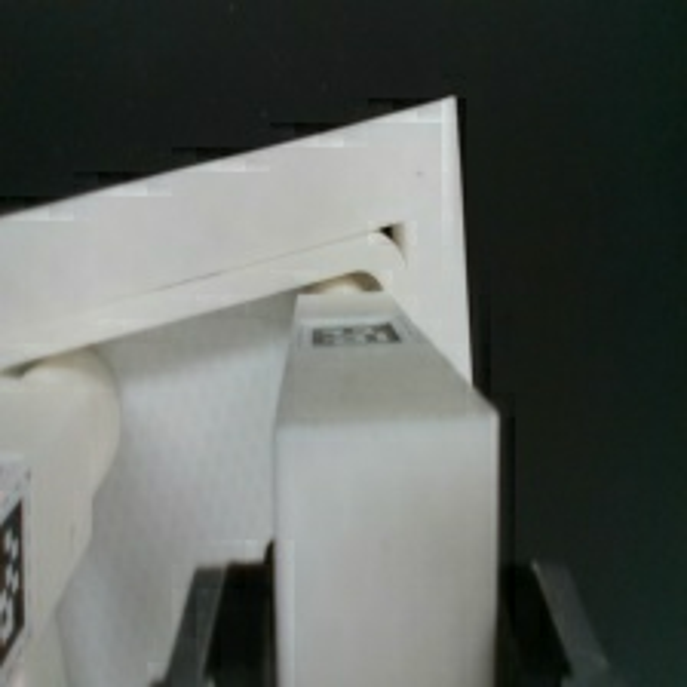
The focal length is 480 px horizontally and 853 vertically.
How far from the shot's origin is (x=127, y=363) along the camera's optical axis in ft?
0.626

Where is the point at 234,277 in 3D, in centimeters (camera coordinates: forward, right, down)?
(16.5, -3.9, -1.2)

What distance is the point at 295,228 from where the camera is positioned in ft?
0.540

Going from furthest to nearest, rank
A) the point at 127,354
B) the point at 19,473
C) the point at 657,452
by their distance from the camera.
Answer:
the point at 657,452 > the point at 127,354 > the point at 19,473

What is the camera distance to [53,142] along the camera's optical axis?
18.0 centimetres

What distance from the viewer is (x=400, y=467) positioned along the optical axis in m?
0.068

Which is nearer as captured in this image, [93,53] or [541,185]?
[93,53]

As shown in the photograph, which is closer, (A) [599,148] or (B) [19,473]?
(B) [19,473]

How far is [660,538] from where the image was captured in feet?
0.739

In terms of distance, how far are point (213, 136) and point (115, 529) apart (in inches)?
3.87

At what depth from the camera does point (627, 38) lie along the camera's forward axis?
0.196 meters

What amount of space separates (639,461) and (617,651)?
0.053m

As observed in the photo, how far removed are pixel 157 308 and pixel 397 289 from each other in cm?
8.2

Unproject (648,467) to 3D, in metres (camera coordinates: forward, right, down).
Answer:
(0.220, 0.136, 0.033)

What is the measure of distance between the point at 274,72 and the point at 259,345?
0.060 m

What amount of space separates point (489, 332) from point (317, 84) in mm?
92

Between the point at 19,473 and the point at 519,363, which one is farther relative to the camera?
the point at 519,363

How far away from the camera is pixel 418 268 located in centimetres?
17.0

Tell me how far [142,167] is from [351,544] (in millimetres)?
150

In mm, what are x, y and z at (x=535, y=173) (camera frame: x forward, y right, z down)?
(199, 77, -38)

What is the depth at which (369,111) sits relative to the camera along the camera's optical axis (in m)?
0.190

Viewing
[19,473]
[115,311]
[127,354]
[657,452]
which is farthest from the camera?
[657,452]

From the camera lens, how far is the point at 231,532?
204mm
